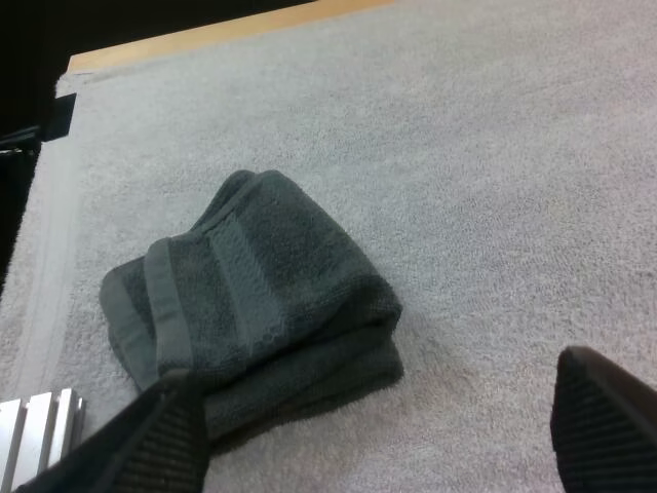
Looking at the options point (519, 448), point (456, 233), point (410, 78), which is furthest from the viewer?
point (410, 78)

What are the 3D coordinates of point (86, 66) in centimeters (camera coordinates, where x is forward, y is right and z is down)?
(63.3, -25.6, -19.2)

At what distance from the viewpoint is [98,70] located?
62.4 cm

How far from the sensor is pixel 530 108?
20.01 inches

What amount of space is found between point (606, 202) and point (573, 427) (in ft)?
1.22

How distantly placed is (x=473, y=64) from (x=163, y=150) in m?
0.28

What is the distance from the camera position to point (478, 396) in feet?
1.11

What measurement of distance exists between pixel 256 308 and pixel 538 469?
6.30 inches

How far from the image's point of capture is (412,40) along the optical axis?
1.961 feet

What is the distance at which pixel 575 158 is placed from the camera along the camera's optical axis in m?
0.46

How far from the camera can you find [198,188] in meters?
0.49

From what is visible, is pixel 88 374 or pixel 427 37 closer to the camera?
pixel 88 374

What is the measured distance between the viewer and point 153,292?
341 mm

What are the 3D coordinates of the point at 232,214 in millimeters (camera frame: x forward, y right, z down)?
(373, -65, -26)

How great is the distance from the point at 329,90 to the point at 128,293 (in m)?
0.29

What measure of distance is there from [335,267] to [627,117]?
0.987ft

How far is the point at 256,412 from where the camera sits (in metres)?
0.32

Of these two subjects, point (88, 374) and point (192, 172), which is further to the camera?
point (192, 172)

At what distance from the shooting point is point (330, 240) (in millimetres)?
335

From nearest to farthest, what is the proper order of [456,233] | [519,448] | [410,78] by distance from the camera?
[519,448] < [456,233] < [410,78]

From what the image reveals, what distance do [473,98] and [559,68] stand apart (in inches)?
3.28

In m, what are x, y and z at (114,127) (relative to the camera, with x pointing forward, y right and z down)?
(0.554, -0.200, -0.114)

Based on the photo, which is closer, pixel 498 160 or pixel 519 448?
pixel 519 448
